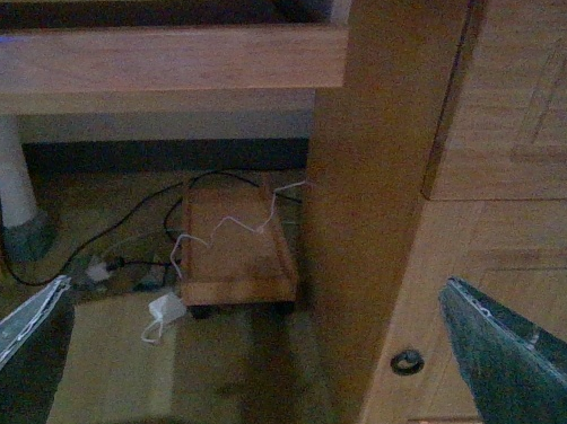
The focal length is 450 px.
the dark knob at (x=500, y=200) distance from fingertips (cm): 43.0
